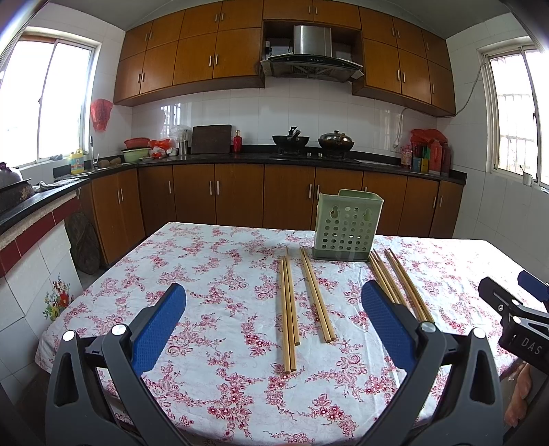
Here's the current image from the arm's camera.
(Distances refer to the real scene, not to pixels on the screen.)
Input: How far apart, point to point, are pixel (295, 61) and pixel (167, 80)? Reply in plain English.
Output: Best guess: 1.15 metres.
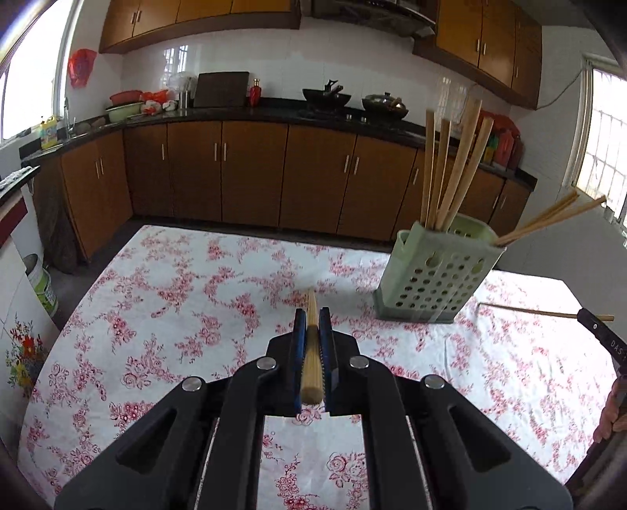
Input: How far apart, point to point, are pixel (355, 430) and pixel (186, 329)? Reply in plain English.
Output: Best guess: 0.21 metres.
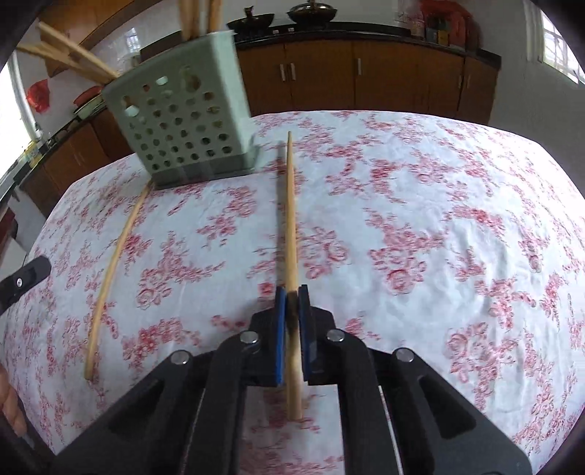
Input: How far apart, point to point, are pixel (341, 109) and pixel (280, 122)? Reply in plain English.
Output: Best guess: 1.14 metres.
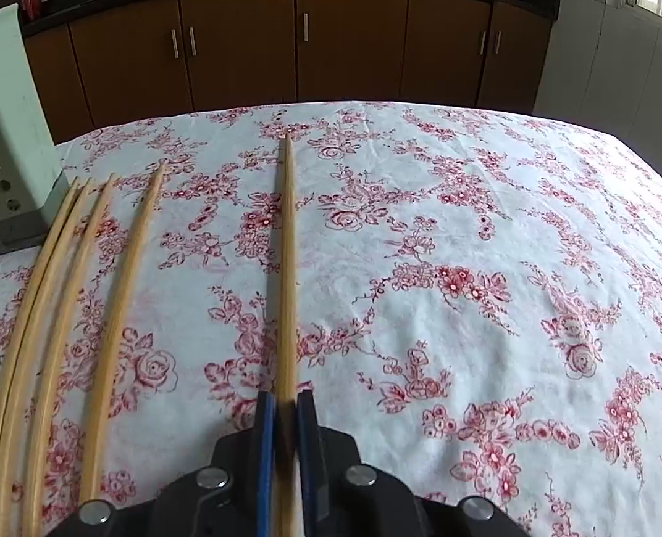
Input: How far apart, point to point, are pixel (402, 88) and pixel (76, 79)? Reply in plain English.
Output: Best guess: 1.20 metres.
